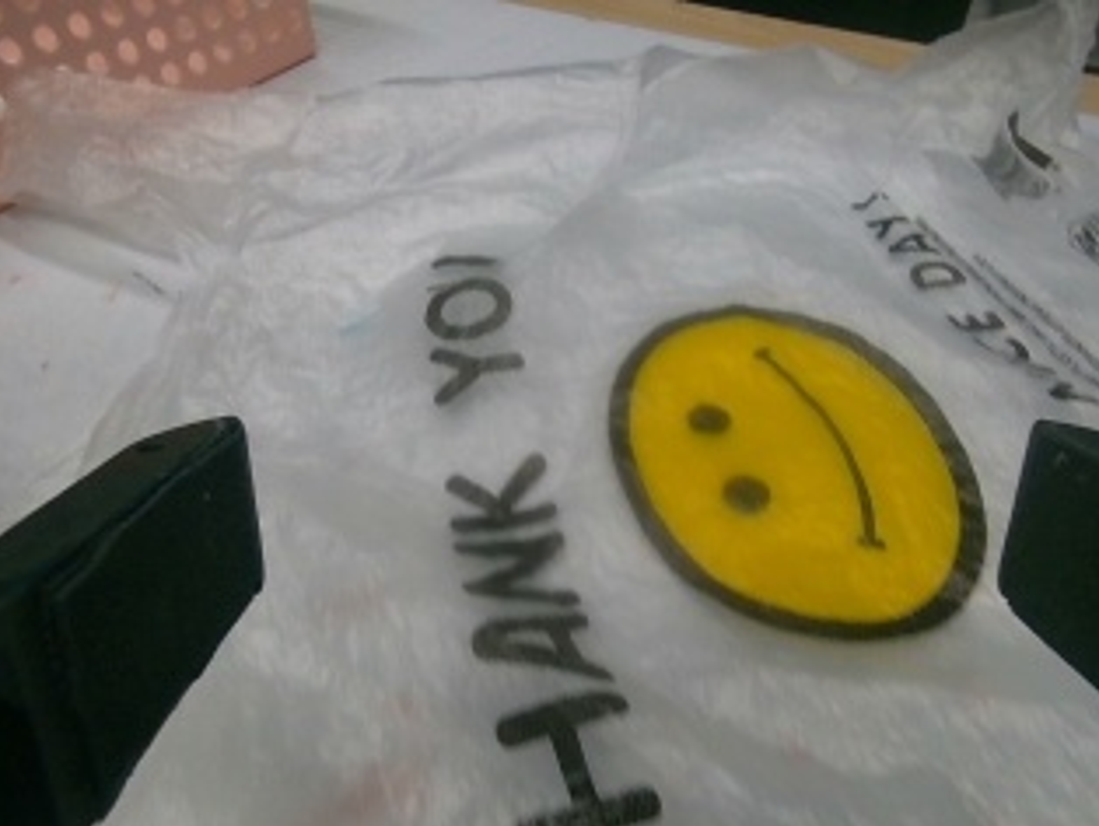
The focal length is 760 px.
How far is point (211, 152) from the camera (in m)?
0.327
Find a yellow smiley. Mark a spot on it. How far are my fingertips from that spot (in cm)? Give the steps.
Where the fingertips would meet: at (625, 464), depth: about 11.2 cm
Yellow smiley: at (796, 470), depth: about 19.7 cm
Ahead = object depth - fingertip depth = 19.7 - 11.2 = 8.5 cm
Right of the fingertips: about 5.1 cm
Down from the fingertips: about 0.7 cm
Distance = sqrt(ahead^2 + right^2 + down^2) = sqrt(8.5^2 + 5.1^2 + 0.7^2) = 9.9 cm
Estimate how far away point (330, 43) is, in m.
0.423
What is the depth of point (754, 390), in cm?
21.7
